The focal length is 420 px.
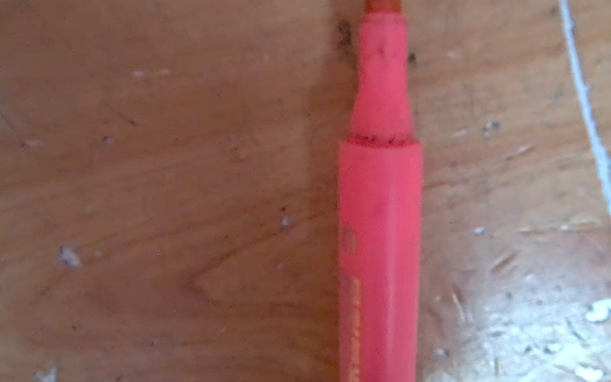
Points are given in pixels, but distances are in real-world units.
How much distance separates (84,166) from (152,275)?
0.024m

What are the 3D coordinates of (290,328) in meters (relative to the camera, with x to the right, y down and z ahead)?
(-0.002, 0.028, 0.093)

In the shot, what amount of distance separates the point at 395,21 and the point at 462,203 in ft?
0.115

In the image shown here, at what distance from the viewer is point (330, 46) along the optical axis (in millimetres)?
78

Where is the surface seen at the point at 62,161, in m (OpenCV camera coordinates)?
(-0.046, -0.005, 0.090)

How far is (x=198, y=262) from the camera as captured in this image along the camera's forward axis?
0.301 ft

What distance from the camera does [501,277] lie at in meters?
0.084

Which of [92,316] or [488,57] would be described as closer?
[488,57]

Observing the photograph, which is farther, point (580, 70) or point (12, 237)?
point (12, 237)

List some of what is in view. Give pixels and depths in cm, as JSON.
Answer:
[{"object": "pink pen", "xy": [382, 224], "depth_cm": 7.2}]

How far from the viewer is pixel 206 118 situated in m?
0.085

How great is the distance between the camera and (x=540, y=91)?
75mm

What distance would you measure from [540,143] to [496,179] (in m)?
0.011

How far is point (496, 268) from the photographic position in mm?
84

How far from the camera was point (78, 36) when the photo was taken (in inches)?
3.31

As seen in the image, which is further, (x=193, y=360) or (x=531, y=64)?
(x=193, y=360)

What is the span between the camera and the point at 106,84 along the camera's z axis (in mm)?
86
